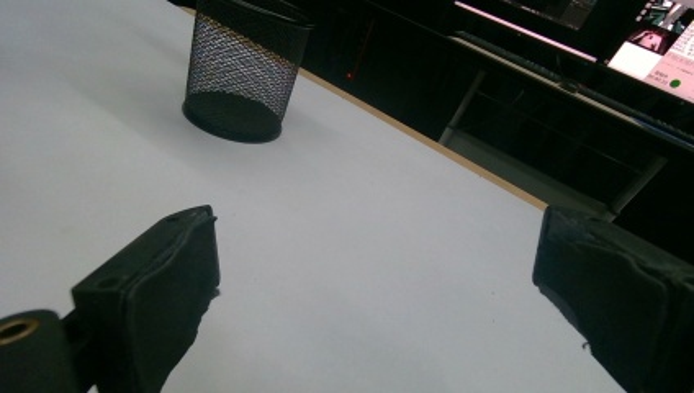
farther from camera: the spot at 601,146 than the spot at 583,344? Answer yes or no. yes
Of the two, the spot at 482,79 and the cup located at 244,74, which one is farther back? spot at 482,79
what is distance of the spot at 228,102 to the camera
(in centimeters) 26.5
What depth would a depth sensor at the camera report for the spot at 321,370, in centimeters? 15.0
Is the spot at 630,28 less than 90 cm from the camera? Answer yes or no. no
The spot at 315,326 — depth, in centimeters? 16.7
